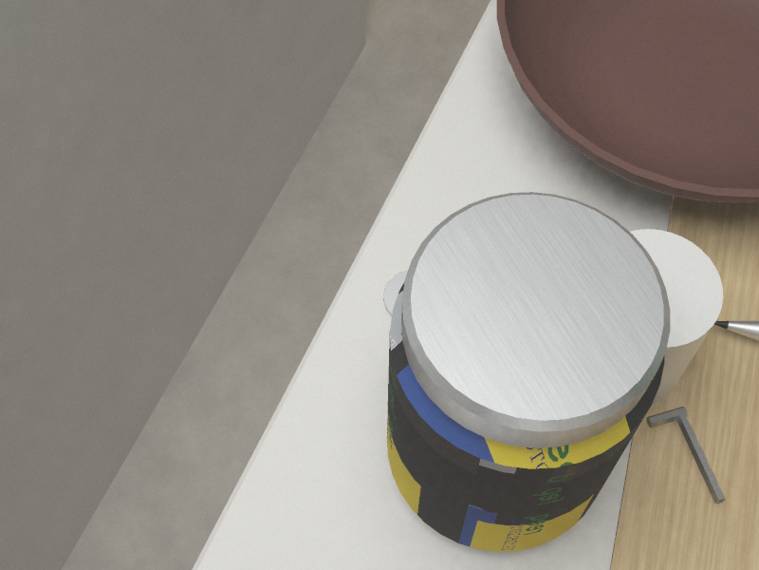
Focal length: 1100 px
Question: Could you estimate how far the jar at (520, 367) is from the camera in mm?
Answer: 257 millimeters

Question: In terms of distance from the camera, does point (443, 473) exceed the hex key at (693, 446)?
Answer: no

Question: Does point (212, 364) lie farther from the camera than point (737, 112)?
Answer: yes

Question: Checking: how far is point (684, 9) from my camera right now in mm?
Answer: 437 millimeters

Question: Tell me how far into the scene point (628, 249) sits, measured from the camera. Answer in mm.
Answer: 272 millimeters

Question: quick check: point (15, 560) or point (609, 232) closer to cam?
Answer: point (609, 232)

Question: dist the hex key at (693, 446) to the jar at (520, 367) in mm?
Answer: 122 millimeters

Question: How far would I have to move to get from point (628, 249) to point (443, 473) in a straight line in mm?
Answer: 76 millimeters

